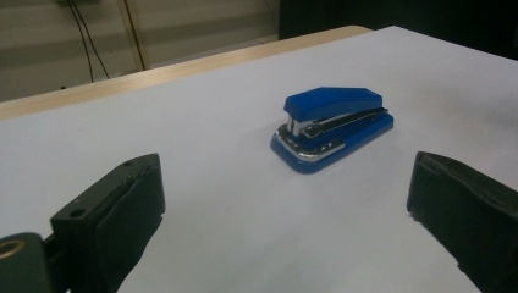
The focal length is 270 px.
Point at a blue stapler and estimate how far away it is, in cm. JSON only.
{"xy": [339, 119], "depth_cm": 24.8}
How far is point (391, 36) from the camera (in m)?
0.511
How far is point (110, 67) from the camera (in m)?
1.282
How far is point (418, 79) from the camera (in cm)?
37.3
